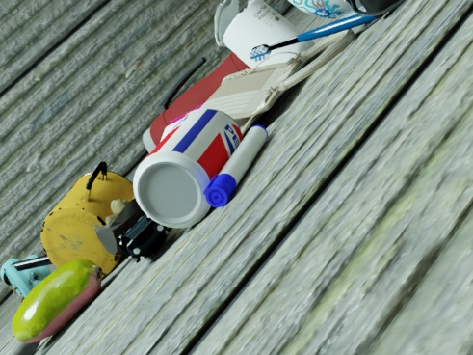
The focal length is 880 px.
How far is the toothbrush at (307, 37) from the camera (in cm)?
93.6
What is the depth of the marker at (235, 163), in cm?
76.4
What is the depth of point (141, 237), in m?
0.806
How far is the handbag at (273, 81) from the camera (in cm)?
96.6
